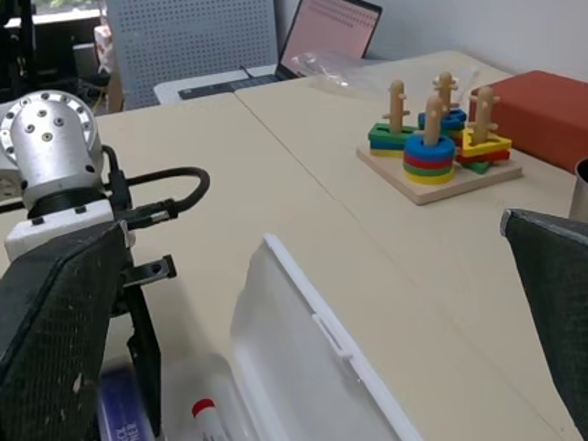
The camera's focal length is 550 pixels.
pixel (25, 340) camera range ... 6.4 cm
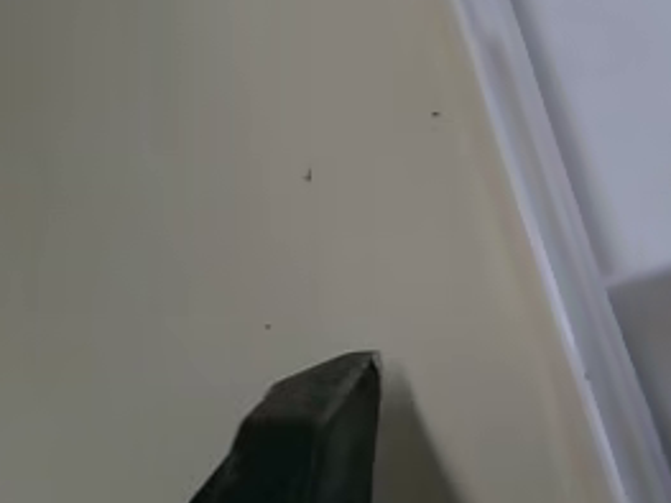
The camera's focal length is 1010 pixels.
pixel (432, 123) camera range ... 11.7 cm
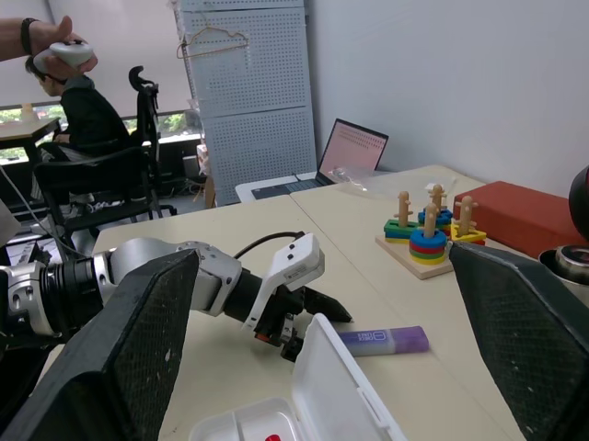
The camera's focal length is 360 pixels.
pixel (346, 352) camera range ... 24.3 cm
